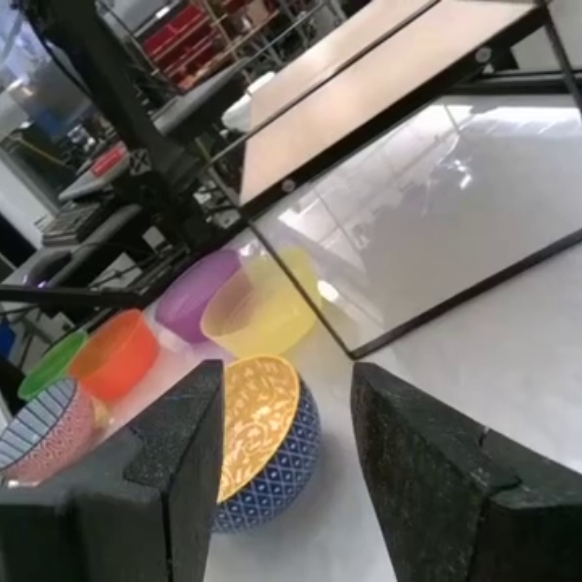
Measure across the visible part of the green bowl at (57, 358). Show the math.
Real size ≈ 12.4 cm
Edge pixels: (22, 398), (86, 334)
Apparent size = √((86 − 22)² + (398 − 334)²) = 91 px
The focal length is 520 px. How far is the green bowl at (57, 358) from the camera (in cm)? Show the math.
Depth = focal length × real size / apparent size = 520 × 12.4 / 91 = 70.9 cm
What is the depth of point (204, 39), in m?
3.70
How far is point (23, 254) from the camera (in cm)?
227.5
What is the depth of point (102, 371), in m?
0.63
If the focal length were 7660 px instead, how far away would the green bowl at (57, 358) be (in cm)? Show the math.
Depth = focal length × real size / apparent size = 7660 × 12.4 / 91 = 1043.8 cm
